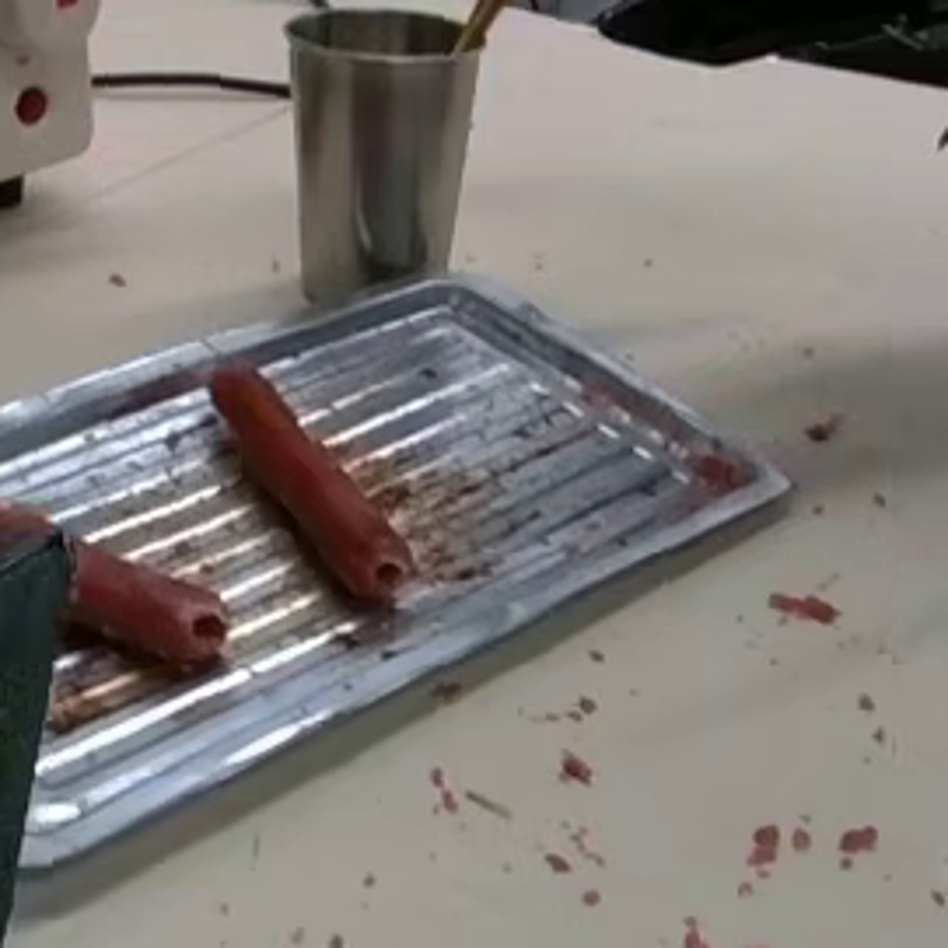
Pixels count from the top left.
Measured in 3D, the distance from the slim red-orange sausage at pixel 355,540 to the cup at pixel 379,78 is 16.0 cm.
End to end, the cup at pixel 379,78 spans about 8.1 cm.
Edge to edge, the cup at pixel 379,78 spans 5.0 cm.
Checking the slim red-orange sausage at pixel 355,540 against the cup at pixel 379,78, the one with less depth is the slim red-orange sausage.
